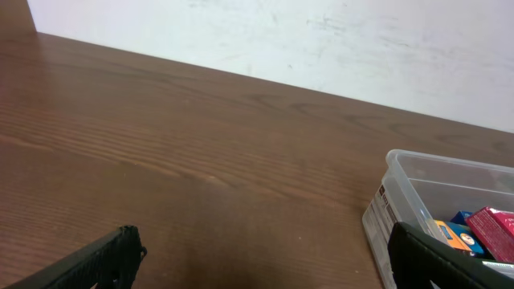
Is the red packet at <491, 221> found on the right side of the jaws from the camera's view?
yes

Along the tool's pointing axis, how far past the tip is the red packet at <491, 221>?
13.2 cm

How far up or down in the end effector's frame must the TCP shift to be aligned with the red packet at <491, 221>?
11.4 cm down

